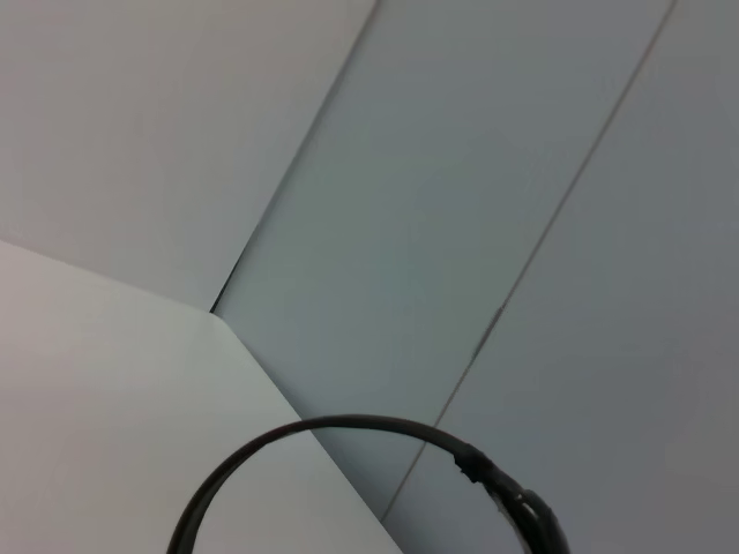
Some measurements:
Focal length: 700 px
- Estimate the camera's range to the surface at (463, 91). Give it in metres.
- Somewhere near 0.680 m.
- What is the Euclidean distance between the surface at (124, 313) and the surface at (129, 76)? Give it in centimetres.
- roughly 24.0 cm
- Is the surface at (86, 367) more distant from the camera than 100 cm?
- no
